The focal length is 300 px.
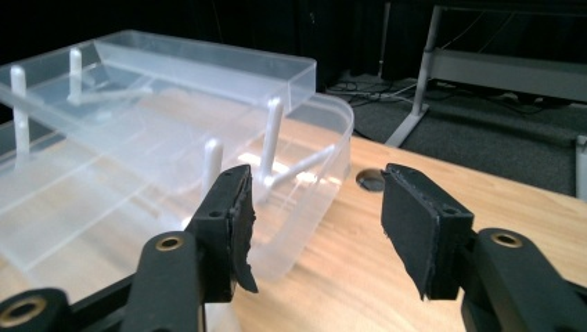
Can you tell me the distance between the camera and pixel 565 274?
0.297 m

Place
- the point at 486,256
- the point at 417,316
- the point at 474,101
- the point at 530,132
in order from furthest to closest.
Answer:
the point at 474,101
the point at 530,132
the point at 417,316
the point at 486,256

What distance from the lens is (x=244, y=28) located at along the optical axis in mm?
1553

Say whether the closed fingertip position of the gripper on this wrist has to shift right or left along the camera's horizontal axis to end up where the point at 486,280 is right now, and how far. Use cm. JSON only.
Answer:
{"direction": "right", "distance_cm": 3.0}

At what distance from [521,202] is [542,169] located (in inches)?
49.98

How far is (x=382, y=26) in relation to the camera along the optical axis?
1934 mm

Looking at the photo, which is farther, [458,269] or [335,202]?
[335,202]

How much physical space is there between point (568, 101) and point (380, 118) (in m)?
1.027

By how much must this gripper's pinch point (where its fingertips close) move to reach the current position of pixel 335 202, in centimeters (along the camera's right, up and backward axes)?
(4.7, -4.2, -28.4)

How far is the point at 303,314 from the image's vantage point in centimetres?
28.7

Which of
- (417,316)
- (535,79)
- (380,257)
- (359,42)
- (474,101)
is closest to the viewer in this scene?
(417,316)

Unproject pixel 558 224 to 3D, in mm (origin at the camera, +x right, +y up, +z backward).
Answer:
(304, -68, -342)

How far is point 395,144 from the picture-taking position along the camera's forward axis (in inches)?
58.86

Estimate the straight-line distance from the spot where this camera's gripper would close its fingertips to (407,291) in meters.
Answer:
0.242

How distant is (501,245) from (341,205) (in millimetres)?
330

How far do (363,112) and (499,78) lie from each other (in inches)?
27.03

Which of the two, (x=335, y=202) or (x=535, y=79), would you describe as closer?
(x=335, y=202)

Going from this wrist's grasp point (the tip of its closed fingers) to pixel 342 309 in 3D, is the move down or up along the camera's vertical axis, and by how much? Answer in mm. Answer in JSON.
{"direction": "down", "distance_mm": 131}

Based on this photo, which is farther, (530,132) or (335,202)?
(530,132)

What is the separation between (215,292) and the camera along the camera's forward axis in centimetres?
7.5

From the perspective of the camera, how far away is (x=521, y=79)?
1374 mm

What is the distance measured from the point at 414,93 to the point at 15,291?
2.038 metres

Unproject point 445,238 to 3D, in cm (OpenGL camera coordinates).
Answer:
(3.6, -1.7, -7.0)

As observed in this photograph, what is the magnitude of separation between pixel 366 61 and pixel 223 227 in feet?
7.410

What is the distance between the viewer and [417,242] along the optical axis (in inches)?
3.11

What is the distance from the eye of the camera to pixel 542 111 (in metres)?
1.672

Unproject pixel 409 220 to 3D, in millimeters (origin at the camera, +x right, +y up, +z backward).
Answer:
(32, -15, -83)
